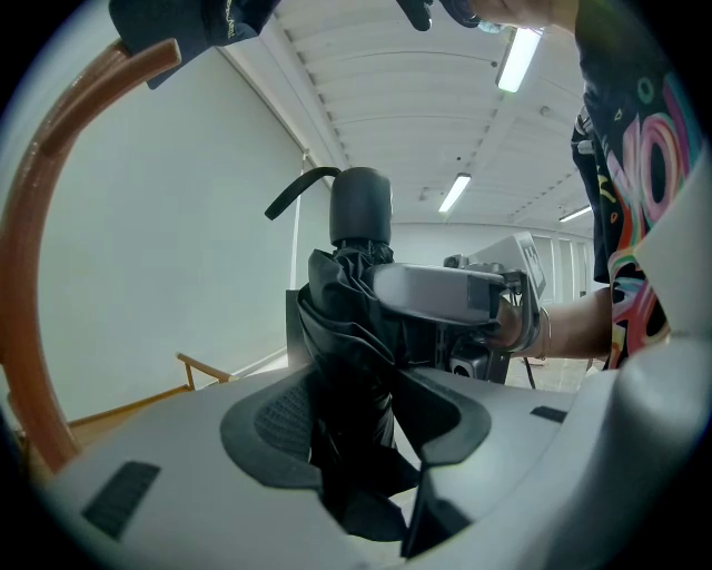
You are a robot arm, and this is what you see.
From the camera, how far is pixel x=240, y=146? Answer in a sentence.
From the viewpoint of this photo, pixel x=240, y=146 is 82.0 centimeters away.
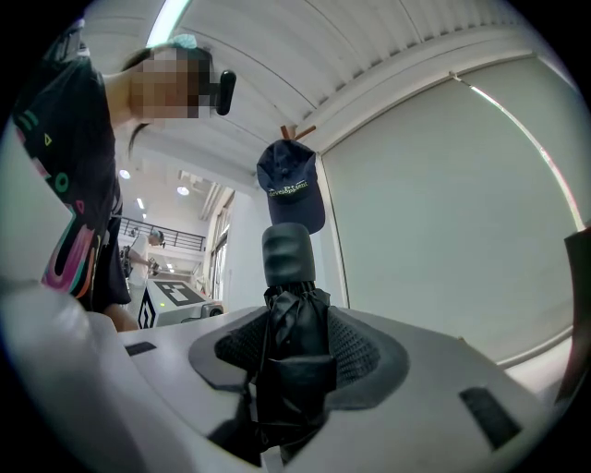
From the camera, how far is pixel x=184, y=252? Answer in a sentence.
From the viewpoint of this photo, pixel x=184, y=252 is 431.7 centimeters away.
